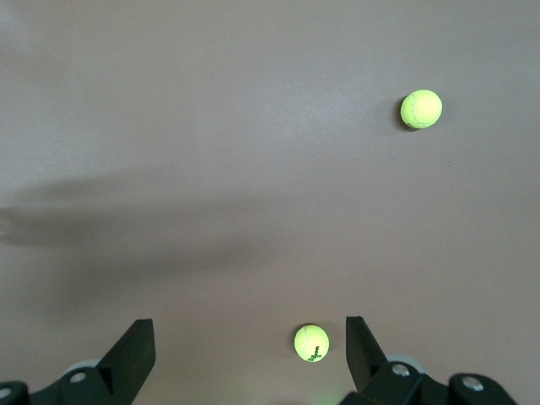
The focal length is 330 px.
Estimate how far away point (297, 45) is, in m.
0.586
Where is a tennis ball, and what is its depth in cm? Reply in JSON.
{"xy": [423, 105], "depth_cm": 55.6}
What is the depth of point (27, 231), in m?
0.638
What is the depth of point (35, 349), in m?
0.682
